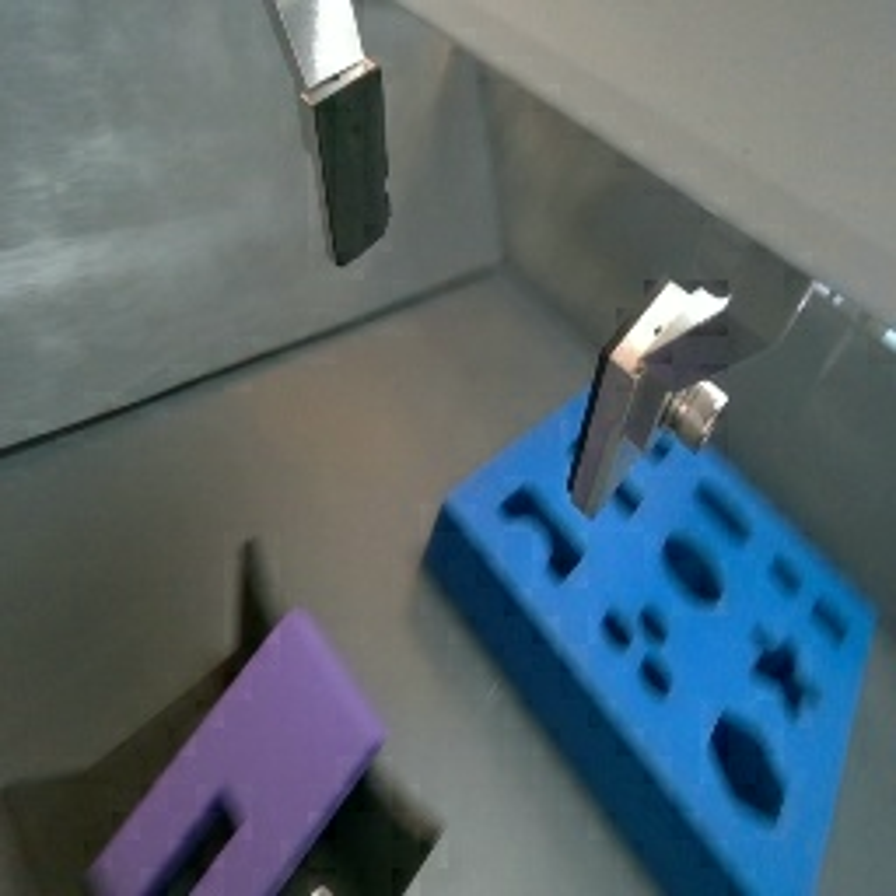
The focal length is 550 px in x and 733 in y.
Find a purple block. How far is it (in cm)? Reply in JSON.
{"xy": [292, 740], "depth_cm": 20.2}
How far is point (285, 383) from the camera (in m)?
0.407
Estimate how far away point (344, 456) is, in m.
0.385
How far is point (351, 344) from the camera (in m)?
0.456
